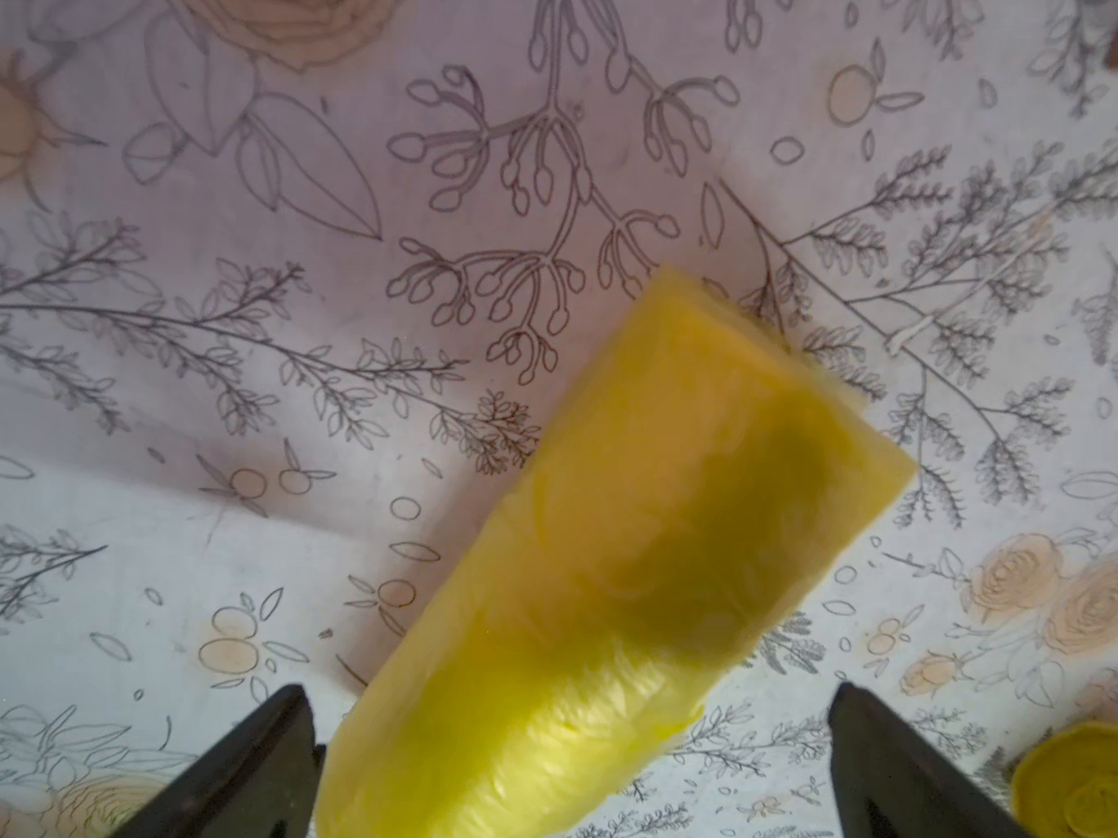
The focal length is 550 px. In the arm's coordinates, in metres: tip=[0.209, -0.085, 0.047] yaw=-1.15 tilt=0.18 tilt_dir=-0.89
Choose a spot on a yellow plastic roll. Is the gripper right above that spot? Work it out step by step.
Yellow plastic roll: at (1105, 796)
Where the gripper would land: (583, 705)
Error right in the picture ≈ 0.173 m
Error up in the picture ≈ -0.097 m
Picture right, in the arm's axes = (cos(yaw), sin(yaw)) = (cos(-1.15), sin(-1.15)) = (0.408, -0.913)
Picture up, in the arm's axes = (-sin(yaw), cos(yaw)) = (0.913, 0.408)
Move = error right × picture right + error up × picture up = 0.173 × (0.408, -0.913) + (-0.097) × (0.913, 0.408) = (-0.018, -0.198) m
New position = tip + move = (0.209, -0.085) + (-0.018, -0.198) = (0.191, -0.283) m
Length of the move = √((-0.018)² + (-0.198)²) = 0.199 m
Lined up (within 0.02 m)? 0.199 ≥ 0.02, so no
